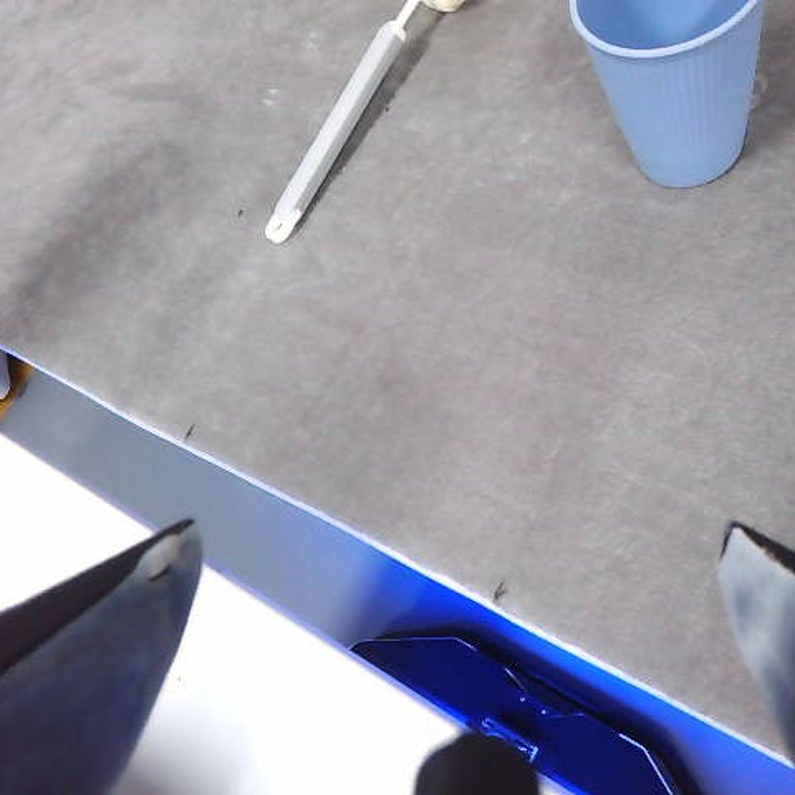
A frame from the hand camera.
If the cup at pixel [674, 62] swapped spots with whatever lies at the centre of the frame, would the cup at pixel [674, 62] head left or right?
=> left
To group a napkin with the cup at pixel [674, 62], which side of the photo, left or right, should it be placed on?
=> right
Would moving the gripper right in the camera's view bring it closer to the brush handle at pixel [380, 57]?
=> no
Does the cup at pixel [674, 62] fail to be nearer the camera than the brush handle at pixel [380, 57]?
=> no
